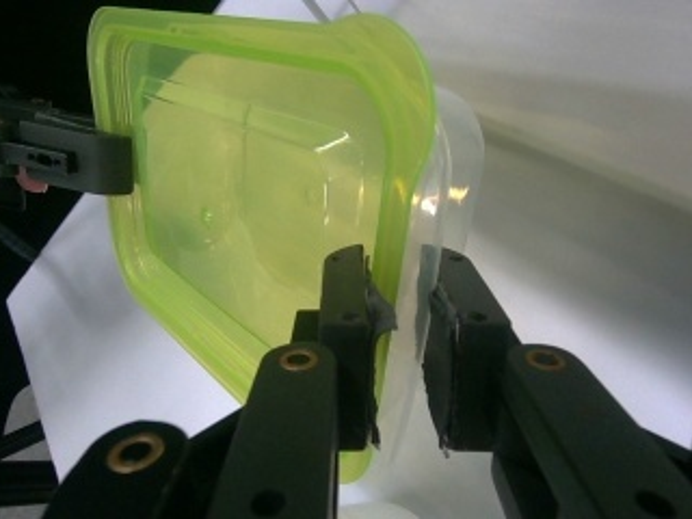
How far are point (150, 221) and point (591, 158) from each other?
A: 14.3 inches
B: 9.8 inches
C: 4.6 inches
D: 6.8 inches
Answer: D
Distance of point (565, 290) from the lens?
A: 6.4 inches
B: 9.8 inches
Answer: A
How far does point (267, 76) lie from the point of view of this shot?
A: 3.6 inches
B: 5.4 inches
C: 12.6 inches
D: 8.3 inches
Answer: B
What depth would a depth sensor at the camera report for point (72, 463)?
A: 5.5 inches
B: 10.9 inches
Answer: B
Does point (554, 87) appear closer to the camera than point (576, 483) in this picture?
A: No
B: Yes
Answer: A
Distance of point (591, 158) from the lens?
A: 14.5 inches
B: 3.0 inches
C: 6.6 inches
Answer: C
